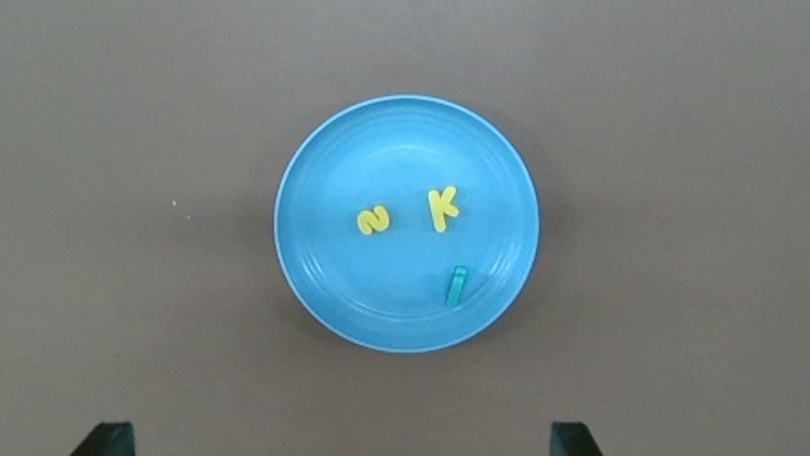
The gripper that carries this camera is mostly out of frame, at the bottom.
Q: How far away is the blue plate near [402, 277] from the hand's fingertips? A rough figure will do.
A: 39 cm
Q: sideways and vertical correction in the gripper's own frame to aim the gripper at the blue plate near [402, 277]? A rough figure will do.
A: 2 cm to the right, 5 cm down
